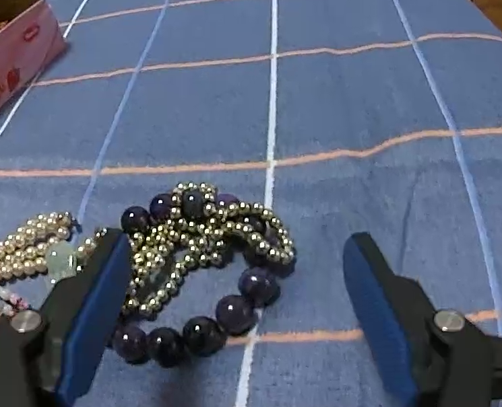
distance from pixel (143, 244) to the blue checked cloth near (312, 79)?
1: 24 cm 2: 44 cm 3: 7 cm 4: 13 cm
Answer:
4
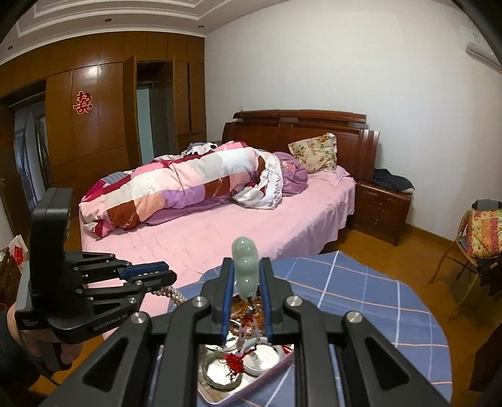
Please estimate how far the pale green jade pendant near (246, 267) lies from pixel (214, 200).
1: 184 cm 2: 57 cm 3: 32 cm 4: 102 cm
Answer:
4
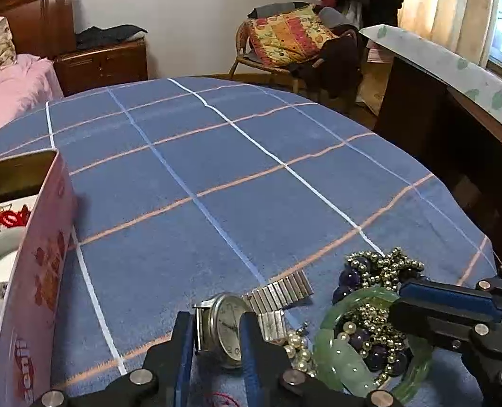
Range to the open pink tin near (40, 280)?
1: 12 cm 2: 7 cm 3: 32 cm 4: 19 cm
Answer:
1
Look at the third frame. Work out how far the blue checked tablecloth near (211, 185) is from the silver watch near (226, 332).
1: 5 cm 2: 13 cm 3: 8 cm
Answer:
2
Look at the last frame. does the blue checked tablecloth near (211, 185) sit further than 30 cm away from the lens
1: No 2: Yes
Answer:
1
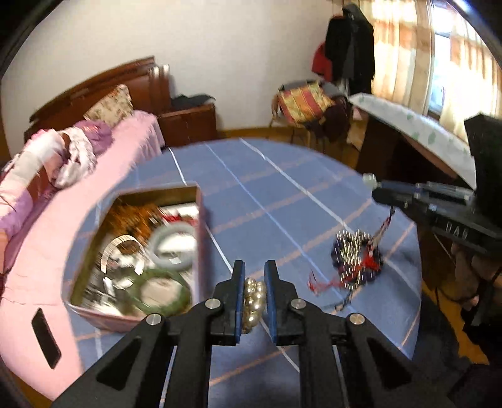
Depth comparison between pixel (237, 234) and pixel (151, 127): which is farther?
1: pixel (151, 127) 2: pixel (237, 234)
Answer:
1
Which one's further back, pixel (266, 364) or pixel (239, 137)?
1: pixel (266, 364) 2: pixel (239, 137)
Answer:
2
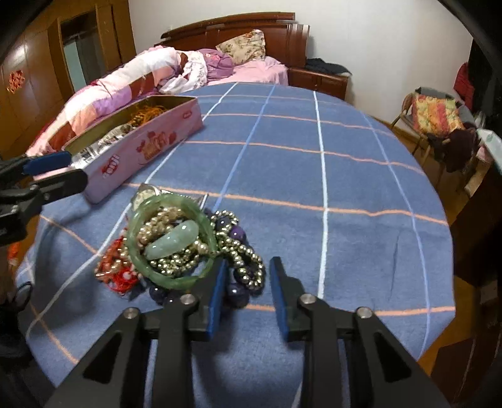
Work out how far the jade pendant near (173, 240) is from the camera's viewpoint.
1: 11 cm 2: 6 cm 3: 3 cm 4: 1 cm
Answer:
1
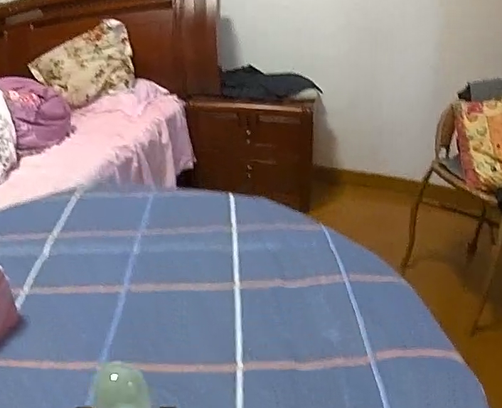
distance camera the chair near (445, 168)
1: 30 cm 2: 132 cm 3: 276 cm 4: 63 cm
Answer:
2
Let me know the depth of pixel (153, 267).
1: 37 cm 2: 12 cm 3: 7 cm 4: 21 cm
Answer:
1
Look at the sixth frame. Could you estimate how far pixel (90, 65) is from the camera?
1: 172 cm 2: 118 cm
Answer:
1
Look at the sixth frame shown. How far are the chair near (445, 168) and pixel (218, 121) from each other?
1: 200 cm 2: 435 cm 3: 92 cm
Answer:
3
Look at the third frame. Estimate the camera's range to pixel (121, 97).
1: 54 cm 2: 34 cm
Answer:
2
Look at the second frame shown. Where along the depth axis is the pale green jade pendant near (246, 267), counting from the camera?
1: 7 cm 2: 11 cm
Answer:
2
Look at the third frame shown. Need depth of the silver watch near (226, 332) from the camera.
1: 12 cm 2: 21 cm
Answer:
1
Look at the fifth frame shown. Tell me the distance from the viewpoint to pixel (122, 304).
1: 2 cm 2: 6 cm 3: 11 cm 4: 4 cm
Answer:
3
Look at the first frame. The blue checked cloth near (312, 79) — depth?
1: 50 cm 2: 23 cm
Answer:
2
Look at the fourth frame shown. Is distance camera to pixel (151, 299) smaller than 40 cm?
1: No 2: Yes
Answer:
2
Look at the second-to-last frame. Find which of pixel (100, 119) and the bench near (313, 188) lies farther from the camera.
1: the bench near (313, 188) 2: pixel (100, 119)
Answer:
2
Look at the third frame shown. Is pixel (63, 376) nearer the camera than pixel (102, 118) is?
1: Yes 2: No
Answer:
1
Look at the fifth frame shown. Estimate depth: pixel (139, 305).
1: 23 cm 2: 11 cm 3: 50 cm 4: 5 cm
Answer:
2
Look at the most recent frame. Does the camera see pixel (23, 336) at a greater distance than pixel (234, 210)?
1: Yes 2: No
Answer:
2
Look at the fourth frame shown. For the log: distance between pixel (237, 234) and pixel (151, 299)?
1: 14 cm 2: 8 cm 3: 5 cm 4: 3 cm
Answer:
1
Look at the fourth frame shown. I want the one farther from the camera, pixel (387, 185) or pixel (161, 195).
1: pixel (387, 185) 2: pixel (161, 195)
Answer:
2
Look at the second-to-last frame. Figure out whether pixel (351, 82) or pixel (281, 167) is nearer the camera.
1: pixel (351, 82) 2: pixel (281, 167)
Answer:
2
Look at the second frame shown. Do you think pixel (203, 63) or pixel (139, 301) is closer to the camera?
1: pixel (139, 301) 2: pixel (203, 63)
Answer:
1
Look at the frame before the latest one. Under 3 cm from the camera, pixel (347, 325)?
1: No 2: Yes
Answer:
1
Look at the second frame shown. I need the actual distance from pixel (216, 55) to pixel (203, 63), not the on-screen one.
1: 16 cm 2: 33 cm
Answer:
2
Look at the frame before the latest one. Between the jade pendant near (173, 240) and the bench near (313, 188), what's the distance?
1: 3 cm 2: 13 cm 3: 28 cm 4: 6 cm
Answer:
2
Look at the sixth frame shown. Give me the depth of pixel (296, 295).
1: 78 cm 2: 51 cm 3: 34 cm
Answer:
3
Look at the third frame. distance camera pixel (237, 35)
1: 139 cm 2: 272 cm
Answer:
1
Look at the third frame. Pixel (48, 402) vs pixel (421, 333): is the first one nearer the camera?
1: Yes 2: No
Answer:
1
